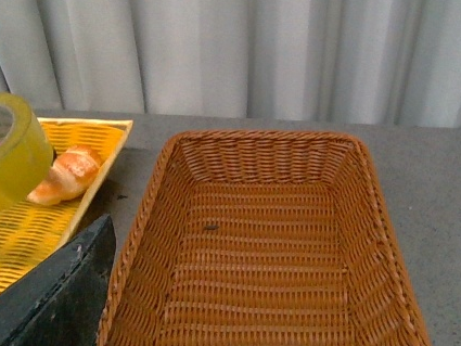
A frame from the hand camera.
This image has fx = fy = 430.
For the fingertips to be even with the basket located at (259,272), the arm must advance 22.1 cm.
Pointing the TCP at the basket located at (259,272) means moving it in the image down.
